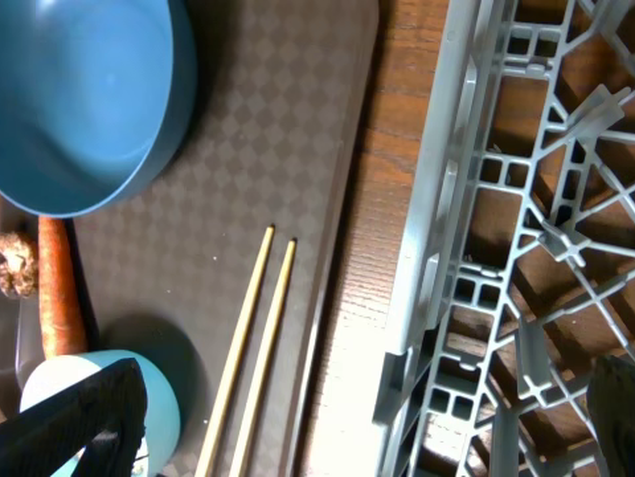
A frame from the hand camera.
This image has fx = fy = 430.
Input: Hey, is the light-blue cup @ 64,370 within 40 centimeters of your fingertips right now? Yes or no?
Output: Yes.
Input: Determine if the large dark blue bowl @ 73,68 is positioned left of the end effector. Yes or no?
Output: Yes.
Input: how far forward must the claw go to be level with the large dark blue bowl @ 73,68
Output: Around 278 millimeters.
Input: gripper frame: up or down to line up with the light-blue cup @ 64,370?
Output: Down.
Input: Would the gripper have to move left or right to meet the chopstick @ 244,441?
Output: Left.
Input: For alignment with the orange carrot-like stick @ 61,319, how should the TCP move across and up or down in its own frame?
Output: 246 millimeters left, 129 millimeters down.
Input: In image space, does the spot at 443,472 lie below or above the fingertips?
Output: Below.
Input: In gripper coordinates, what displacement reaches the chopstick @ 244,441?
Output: 93 millimeters left, 193 millimeters down, 147 millimeters forward.
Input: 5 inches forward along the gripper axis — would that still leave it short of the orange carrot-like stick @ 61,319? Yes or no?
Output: Yes.
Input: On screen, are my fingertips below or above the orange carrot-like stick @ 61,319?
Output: Below.
